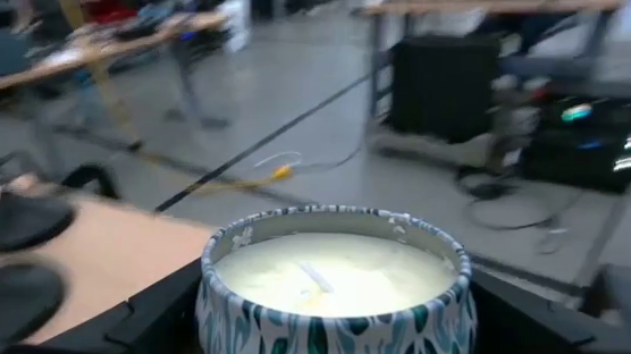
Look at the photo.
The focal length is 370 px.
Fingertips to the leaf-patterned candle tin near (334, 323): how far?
About 4 centimeters.
